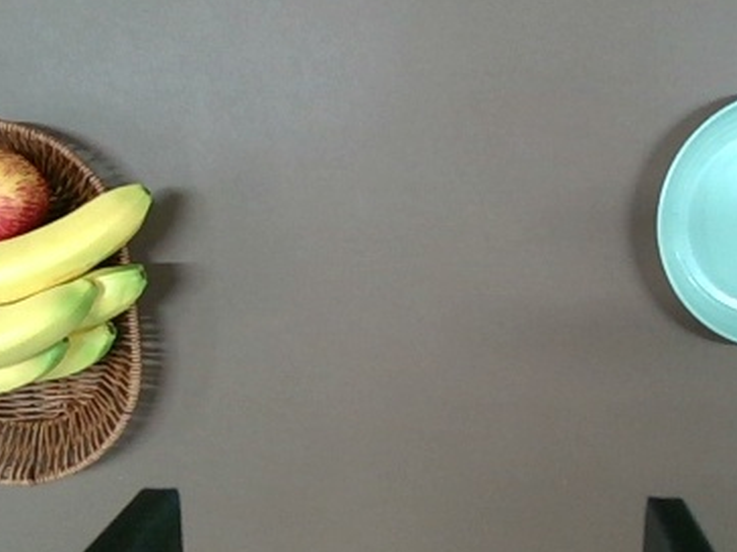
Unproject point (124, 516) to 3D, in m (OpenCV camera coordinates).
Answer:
(-0.042, 0.042, 0.143)

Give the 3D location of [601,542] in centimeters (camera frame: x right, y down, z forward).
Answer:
(19.4, 22.1, 64.1)

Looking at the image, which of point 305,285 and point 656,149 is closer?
point 656,149

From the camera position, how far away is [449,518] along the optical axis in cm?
65.0

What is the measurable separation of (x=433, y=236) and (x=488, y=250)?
4.4 centimetres

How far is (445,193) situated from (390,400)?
0.563 feet

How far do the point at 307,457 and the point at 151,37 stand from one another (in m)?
0.348

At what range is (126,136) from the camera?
24.38 inches

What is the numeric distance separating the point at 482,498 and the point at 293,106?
0.347 metres

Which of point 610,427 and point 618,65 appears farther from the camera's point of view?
point 610,427

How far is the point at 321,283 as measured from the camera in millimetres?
625

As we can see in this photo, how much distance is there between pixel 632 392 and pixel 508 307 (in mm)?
122

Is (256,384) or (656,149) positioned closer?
(656,149)

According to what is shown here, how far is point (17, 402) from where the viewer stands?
65.6 cm

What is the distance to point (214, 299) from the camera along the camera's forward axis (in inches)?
25.06

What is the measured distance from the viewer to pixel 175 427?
0.660m

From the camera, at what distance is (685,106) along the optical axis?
570 millimetres

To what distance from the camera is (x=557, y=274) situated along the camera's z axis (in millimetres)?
604

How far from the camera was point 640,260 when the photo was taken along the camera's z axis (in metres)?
0.595

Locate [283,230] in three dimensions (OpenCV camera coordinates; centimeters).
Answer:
(-6.4, -3.6, 62.1)

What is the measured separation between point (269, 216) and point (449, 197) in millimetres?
140
